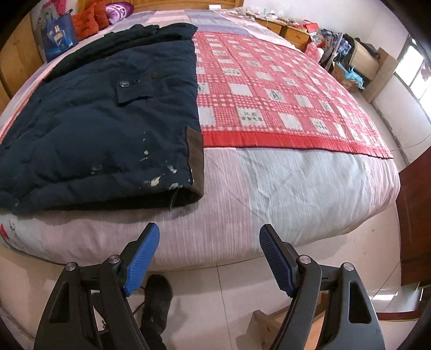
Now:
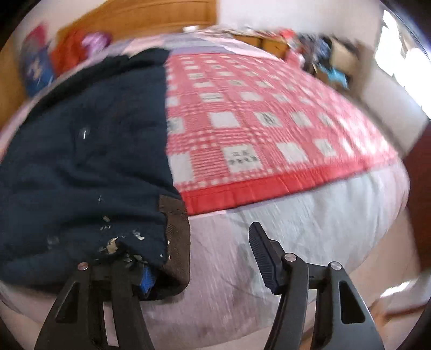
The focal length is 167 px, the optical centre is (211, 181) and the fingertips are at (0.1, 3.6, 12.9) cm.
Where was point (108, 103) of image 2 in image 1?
[144, 64]
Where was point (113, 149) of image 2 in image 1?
[153, 97]
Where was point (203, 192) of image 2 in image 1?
[220, 133]
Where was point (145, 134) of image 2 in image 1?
[181, 89]
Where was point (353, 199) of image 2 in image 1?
[337, 167]
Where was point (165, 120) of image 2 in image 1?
[196, 82]
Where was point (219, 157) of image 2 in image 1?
[234, 113]
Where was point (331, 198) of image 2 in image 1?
[317, 160]
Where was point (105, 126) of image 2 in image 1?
[145, 81]
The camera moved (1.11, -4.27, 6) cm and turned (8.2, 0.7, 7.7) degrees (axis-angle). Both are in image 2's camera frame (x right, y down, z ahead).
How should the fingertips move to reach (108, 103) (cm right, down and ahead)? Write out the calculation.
Match in image 1: (144, 64)
Lens distortion: too large to triangulate
Estimated depth ≈ 20.6 cm
Right of the camera ≈ -16.5 cm
Down from the camera ≈ -12.4 cm
Offset = (right, down, depth) - fingertips = (-16.5, -12.4, 20.6) - (0.1, 3.6, 12.9) = (-16.6, -16.0, 7.7) cm
Between the fingers? no
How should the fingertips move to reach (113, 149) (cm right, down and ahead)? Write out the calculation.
Match in image 1: (153, 97)
Lens distortion: too large to triangulate
Estimated depth ≈ 14.8 cm
Right of the camera ≈ -10.2 cm
Down from the camera ≈ -3.3 cm
Offset = (right, down, depth) - fingertips = (-10.2, -3.3, 14.8) - (0.1, 3.6, 12.9) = (-10.3, -6.9, 1.9) cm
Between the fingers? no
